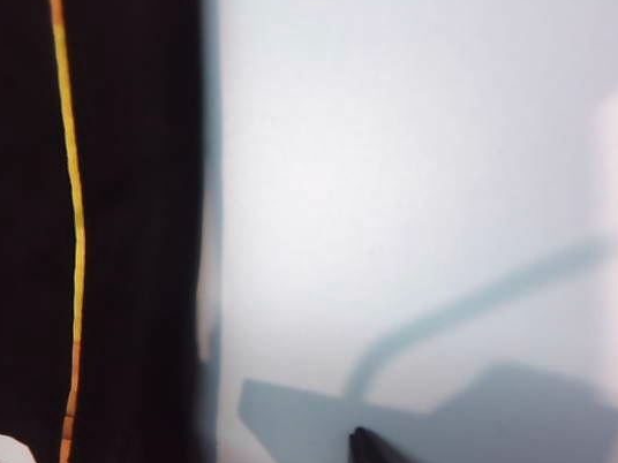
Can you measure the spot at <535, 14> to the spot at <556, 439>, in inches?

Approx. 2.7 in.

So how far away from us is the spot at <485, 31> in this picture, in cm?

Approx. 8.5 cm.

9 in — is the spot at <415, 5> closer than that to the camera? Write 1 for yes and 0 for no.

1

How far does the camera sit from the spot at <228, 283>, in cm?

Approx. 12.0 cm.

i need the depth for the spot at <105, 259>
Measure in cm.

Approx. 12.6 cm.

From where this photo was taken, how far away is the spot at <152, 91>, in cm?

Approx. 11.3 cm.

